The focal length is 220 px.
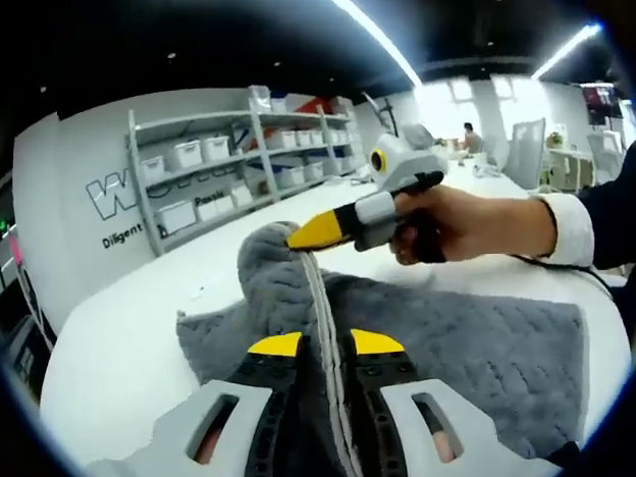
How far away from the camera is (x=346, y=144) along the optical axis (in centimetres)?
417.3

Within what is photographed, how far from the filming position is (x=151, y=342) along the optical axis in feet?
0.690

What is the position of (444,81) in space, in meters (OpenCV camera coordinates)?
(3.297, -4.120, 3.771)

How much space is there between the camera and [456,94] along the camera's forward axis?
3.771m

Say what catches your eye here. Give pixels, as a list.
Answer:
- grey towel (481, 350)
- white tabletop (124, 350)
- shelving (236, 161)

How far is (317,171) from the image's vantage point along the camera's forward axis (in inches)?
141.11

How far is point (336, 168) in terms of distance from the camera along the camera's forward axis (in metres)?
3.856

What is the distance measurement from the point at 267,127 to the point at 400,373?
3664 millimetres

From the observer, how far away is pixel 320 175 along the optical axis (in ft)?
12.034

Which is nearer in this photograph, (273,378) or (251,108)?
(273,378)

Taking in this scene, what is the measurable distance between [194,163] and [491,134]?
6.059 meters

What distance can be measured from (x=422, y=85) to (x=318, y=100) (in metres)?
2.917

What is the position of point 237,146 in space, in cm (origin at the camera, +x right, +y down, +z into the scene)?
(-115.8, -132.5, 276.4)

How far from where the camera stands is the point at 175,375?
0.155m

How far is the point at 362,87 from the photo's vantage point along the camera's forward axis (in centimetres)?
422.2

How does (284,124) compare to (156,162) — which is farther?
(284,124)

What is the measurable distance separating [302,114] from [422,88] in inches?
151.34

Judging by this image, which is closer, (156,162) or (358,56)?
(156,162)
